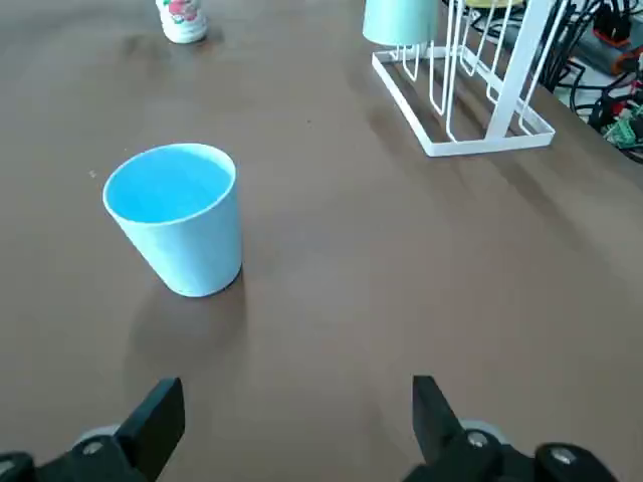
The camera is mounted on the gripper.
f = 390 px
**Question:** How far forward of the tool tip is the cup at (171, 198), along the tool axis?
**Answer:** 12.4 centimetres

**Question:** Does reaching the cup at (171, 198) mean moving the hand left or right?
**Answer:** left

